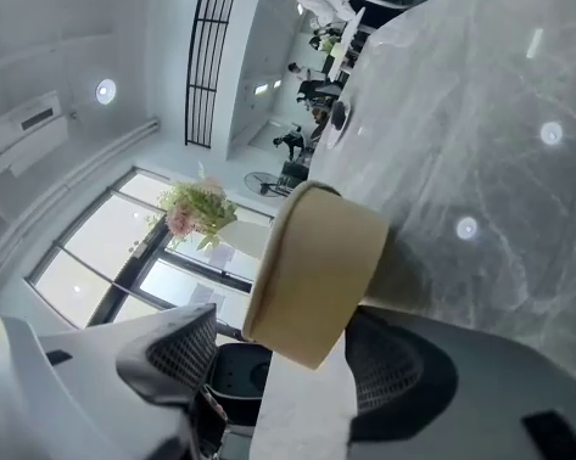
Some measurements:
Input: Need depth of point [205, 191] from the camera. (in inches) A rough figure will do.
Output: 12
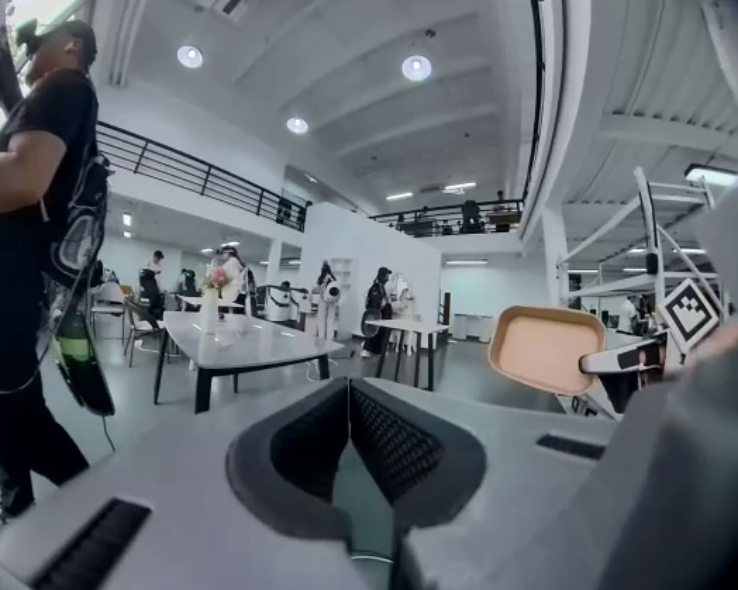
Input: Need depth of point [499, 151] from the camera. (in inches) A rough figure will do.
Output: 208
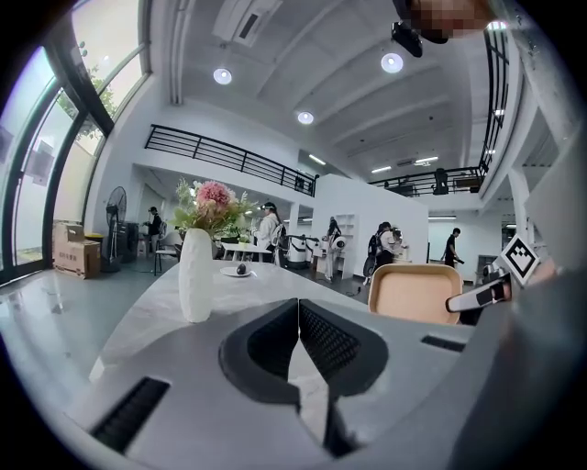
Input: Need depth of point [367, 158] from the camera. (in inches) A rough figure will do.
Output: 252
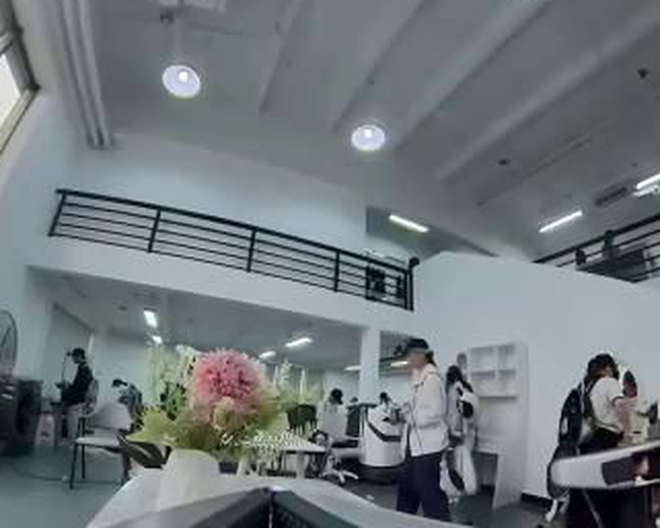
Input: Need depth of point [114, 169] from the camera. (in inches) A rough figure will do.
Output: 161
